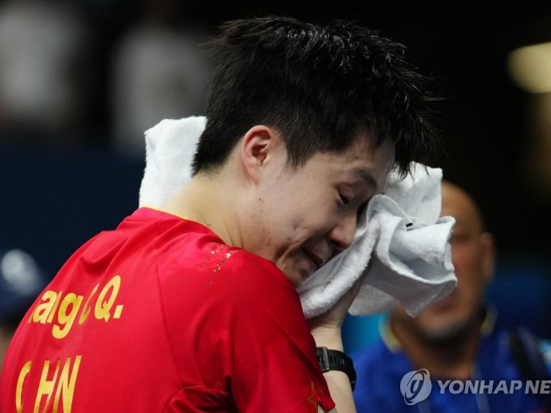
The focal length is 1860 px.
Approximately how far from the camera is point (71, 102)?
24.4 ft

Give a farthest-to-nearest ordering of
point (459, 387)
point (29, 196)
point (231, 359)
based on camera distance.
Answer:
point (29, 196)
point (459, 387)
point (231, 359)

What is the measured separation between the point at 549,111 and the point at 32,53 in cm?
254

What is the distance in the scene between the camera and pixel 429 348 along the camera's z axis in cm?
416

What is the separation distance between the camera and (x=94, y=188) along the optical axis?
249 inches

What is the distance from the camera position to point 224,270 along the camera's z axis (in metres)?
2.55

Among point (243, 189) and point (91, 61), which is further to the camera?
point (91, 61)

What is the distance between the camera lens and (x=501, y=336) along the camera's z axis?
4.14 meters

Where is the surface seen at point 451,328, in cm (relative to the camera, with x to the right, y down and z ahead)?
(39, 27, 417)

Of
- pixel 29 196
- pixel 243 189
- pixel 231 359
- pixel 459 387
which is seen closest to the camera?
pixel 231 359

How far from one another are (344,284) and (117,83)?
4.38 meters

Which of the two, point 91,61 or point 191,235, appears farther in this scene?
point 91,61

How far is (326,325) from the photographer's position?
3.30 m

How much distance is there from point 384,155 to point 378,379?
120 centimetres

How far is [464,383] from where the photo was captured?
4.05m

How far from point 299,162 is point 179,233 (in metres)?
0.26

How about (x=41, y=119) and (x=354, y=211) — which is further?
(x=41, y=119)

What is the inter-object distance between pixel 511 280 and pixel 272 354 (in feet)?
6.82

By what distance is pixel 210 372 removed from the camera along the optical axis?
8.23ft

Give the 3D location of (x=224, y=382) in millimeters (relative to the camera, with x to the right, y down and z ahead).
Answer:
(-70, 238, 2520)

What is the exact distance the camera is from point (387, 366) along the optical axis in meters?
4.16

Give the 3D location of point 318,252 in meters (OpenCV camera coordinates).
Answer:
(0.07, 0.08, 3.04)

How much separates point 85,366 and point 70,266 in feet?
1.37
